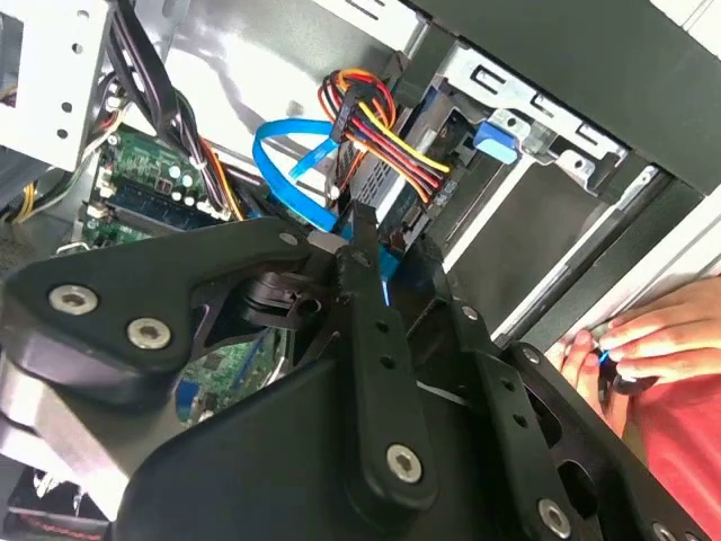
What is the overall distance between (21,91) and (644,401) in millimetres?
778

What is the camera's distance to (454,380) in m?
0.10

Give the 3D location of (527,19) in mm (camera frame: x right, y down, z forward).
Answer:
(52, -76, 135)

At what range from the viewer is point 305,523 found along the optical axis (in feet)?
0.19

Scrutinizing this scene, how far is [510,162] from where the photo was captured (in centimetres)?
17.4

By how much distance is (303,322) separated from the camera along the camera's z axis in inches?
4.50

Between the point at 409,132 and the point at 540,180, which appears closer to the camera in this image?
the point at 409,132

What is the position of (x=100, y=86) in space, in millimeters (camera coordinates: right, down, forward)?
(-125, -88, 214)

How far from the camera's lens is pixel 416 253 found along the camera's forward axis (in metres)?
0.15

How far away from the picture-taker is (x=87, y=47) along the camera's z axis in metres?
0.14

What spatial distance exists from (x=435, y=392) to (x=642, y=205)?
0.14 metres

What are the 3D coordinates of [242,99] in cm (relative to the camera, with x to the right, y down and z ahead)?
(-8.1, -11.7, 31.0)

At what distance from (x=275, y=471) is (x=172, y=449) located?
0.047ft

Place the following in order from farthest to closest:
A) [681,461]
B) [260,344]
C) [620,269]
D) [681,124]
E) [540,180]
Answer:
[681,461]
[260,344]
[540,180]
[620,269]
[681,124]

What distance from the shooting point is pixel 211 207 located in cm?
31.6

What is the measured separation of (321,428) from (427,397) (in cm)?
2.8

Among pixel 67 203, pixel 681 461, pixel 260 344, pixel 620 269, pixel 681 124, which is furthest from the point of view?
pixel 681 461

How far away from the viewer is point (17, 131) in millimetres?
152

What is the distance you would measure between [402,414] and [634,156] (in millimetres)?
153

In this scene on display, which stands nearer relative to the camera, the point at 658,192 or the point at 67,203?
the point at 658,192

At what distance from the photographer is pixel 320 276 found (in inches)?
4.55

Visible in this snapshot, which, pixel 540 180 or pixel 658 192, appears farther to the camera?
pixel 540 180

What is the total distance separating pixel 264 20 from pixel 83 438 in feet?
0.93
